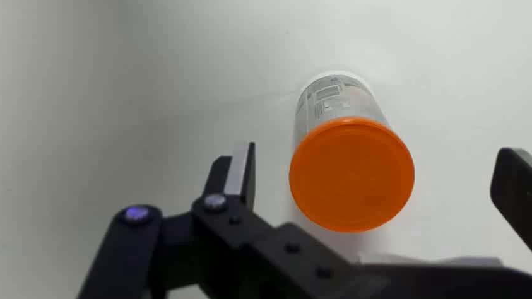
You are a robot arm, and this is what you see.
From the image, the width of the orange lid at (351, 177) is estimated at 7.6 centimetres.
